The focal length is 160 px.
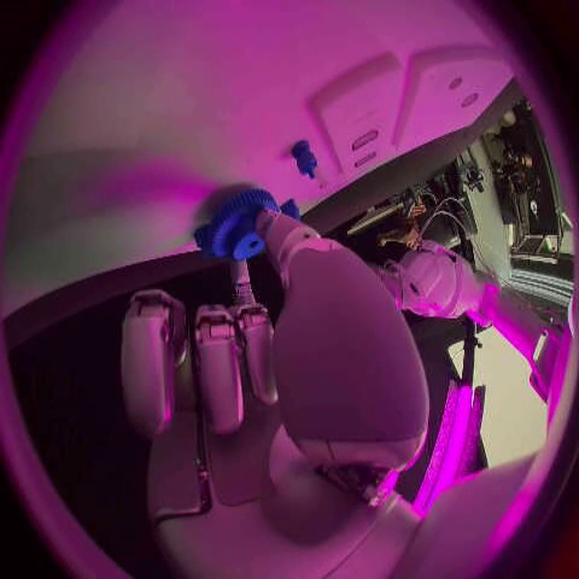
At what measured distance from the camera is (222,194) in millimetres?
106

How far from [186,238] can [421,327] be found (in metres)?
3.06

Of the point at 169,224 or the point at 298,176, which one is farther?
the point at 298,176

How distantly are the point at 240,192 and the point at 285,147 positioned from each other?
46 millimetres

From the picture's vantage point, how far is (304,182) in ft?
0.50

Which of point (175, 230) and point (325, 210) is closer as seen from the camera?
point (175, 230)

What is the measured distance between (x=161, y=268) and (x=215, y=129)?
16.9 cm

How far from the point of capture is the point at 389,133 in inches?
3.91

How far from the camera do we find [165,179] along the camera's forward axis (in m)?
0.06

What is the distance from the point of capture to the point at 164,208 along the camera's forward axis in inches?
3.17

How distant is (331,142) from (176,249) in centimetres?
15.5

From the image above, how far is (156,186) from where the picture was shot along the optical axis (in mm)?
62

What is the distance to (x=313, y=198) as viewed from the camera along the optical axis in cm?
20.5

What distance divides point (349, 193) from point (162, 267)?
296 mm

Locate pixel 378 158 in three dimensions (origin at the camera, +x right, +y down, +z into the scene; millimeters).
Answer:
(105, -120, 144)

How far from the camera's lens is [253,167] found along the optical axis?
0.10 meters

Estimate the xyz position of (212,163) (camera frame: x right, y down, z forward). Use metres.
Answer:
(-0.039, -0.055, 0.073)

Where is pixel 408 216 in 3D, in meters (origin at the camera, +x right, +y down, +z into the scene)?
(1.018, -0.489, 1.070)

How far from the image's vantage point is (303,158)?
3.80 inches

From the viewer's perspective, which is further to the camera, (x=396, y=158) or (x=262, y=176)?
(x=396, y=158)

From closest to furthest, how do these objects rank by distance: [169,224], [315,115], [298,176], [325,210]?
[315,115] < [169,224] < [298,176] < [325,210]

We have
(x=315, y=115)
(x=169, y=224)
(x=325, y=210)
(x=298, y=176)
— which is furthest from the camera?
(x=325, y=210)

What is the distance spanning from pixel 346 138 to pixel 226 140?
83mm
